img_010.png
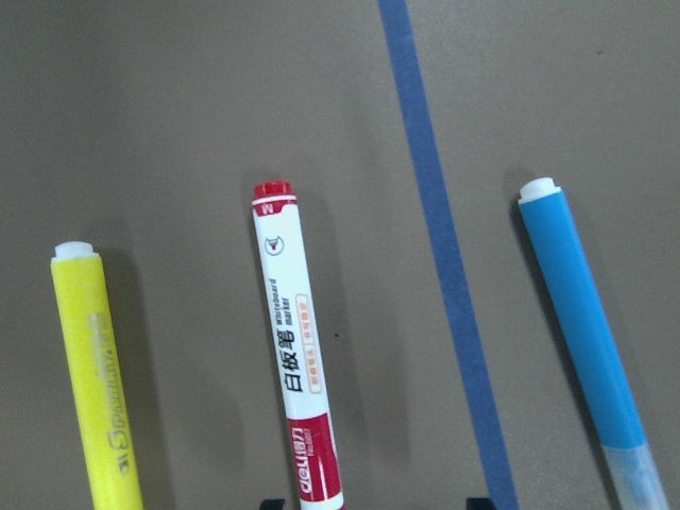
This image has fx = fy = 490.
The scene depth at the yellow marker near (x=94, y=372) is sixteen centimetres.
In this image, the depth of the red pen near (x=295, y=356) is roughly sixteen centimetres.
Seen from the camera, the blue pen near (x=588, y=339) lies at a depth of seventeen centimetres.
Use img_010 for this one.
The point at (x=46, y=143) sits eighteen centimetres from the camera.
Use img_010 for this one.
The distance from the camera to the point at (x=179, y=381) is eighteen centimetres.
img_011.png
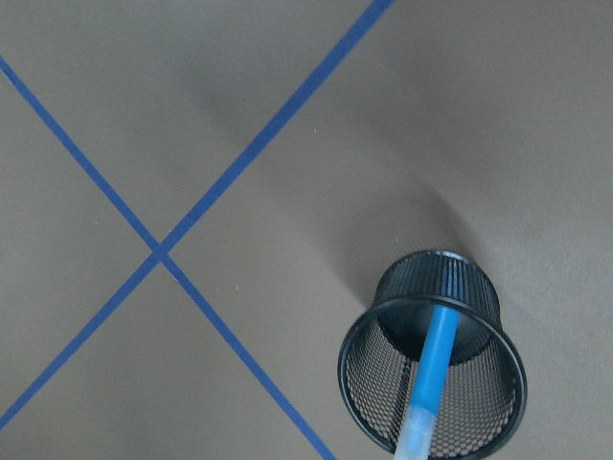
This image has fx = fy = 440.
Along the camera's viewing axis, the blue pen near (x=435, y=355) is twenty-three centimetres out.
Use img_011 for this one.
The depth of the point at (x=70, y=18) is thirty-five centimetres.
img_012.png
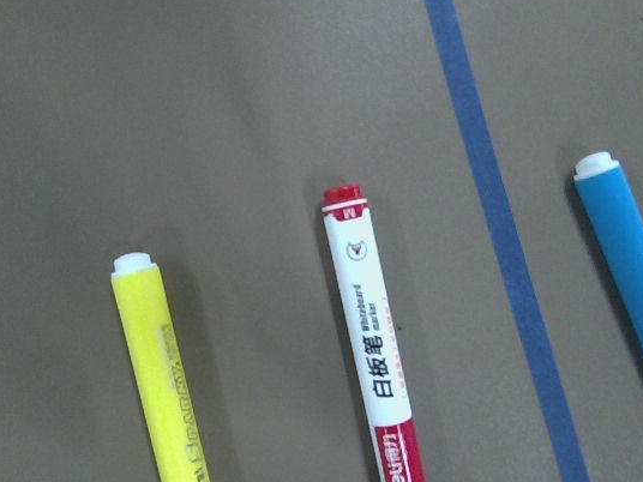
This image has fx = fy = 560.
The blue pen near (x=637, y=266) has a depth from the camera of eighteen centimetres.
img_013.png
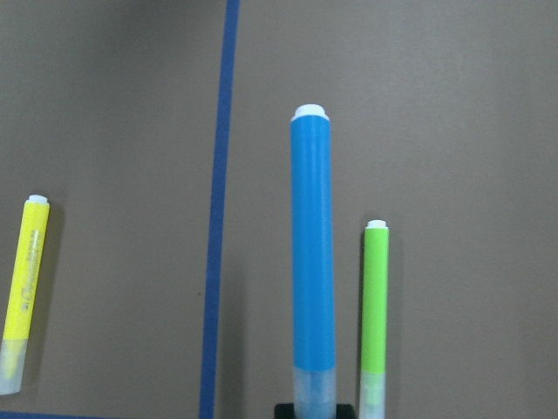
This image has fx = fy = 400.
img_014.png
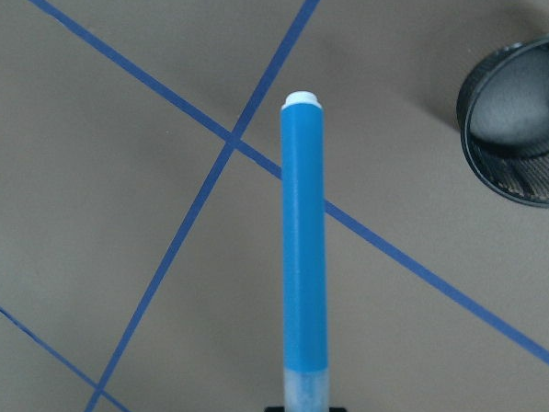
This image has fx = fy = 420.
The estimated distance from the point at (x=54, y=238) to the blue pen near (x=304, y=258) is forty-four centimetres.
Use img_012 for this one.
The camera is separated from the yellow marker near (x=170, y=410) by seventeen centimetres.
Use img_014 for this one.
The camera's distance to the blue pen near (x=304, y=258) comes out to fourteen centimetres.
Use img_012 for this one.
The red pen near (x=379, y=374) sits seventeen centimetres from the camera.
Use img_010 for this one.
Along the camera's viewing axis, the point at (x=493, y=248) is eighteen centimetres out.
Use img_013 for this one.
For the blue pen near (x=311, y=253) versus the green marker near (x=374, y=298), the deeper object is the green marker.
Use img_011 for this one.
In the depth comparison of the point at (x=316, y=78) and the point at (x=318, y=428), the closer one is the point at (x=316, y=78).
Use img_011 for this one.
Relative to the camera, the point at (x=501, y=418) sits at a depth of twenty-two centimetres.
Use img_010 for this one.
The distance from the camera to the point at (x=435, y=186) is eighteen centimetres.
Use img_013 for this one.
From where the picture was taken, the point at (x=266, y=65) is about thirty-one centimetres away.
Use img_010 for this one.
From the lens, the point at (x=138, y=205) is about eighteen centimetres away.
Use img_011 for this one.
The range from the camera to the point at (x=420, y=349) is thirty-two centimetres.
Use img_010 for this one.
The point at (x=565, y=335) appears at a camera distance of eighteen centimetres.
